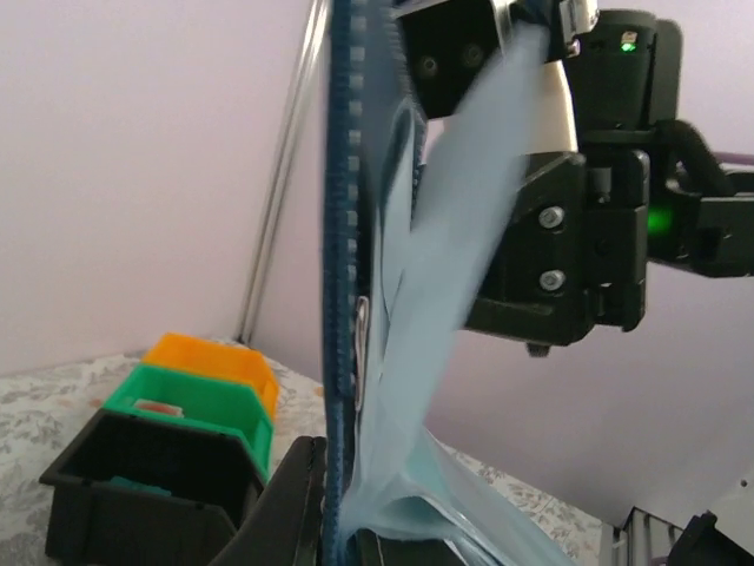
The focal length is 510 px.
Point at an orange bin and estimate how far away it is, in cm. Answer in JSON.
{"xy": [204, 359], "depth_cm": 72.4}
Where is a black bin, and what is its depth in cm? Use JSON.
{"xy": [124, 524], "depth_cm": 40.0}
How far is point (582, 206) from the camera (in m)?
0.172
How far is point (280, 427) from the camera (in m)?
0.710
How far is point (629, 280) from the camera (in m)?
0.176
